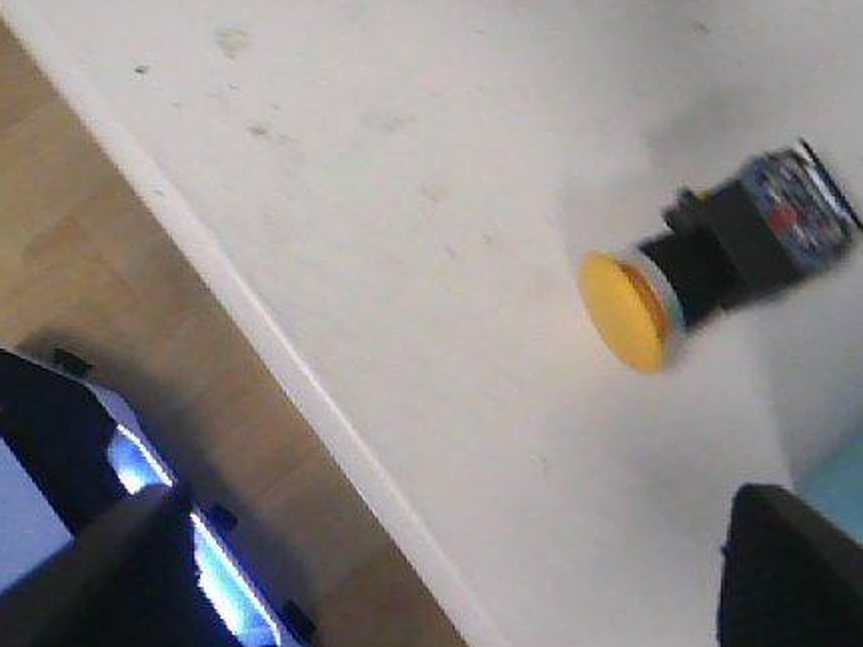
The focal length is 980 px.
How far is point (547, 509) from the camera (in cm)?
30.3
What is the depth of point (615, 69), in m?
0.329
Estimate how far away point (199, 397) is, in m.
1.113
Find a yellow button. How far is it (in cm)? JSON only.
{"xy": [629, 315], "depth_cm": 28.8}
